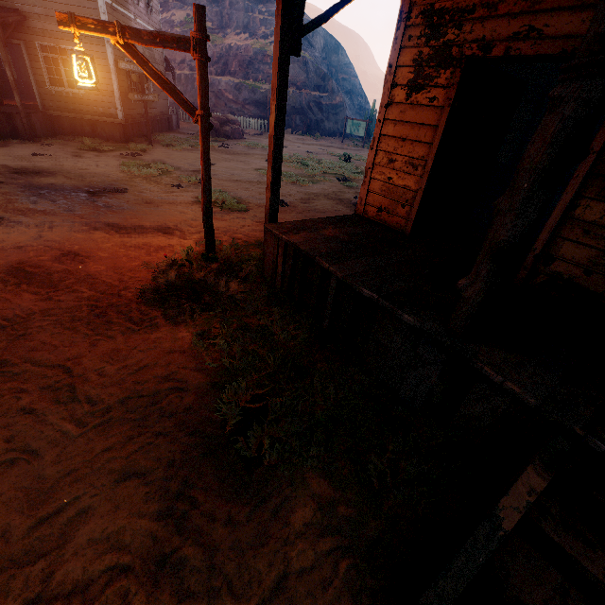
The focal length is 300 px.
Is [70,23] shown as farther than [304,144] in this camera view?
No

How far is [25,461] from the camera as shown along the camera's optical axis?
2301 millimetres

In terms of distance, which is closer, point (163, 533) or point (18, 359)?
point (163, 533)

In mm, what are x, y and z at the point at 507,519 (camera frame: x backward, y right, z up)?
(-1635, 1106, -1172)

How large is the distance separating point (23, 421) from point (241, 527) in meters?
2.06

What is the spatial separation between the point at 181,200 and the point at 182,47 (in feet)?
15.5

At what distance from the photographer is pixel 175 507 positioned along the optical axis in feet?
7.07

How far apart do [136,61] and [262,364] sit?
4199 millimetres

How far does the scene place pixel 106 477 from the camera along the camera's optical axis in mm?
2262

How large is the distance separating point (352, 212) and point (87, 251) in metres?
6.92

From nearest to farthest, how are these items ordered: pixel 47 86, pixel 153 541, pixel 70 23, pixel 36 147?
1. pixel 153 541
2. pixel 70 23
3. pixel 36 147
4. pixel 47 86

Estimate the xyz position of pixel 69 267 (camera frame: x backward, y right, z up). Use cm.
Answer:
(-464, -357, 53)

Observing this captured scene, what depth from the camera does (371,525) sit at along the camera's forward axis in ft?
7.23

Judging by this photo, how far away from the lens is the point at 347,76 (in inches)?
1882

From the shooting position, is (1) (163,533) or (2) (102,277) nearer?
(1) (163,533)

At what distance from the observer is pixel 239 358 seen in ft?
11.4

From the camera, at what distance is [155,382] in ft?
10.0

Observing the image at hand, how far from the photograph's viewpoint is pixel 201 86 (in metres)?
4.11

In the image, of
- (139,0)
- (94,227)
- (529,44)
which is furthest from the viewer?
(139,0)

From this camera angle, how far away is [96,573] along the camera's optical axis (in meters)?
1.82

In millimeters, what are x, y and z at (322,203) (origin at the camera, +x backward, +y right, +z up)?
(-9789, 658, 3197)

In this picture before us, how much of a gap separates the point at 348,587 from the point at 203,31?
576 cm

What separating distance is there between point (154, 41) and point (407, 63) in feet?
10.9
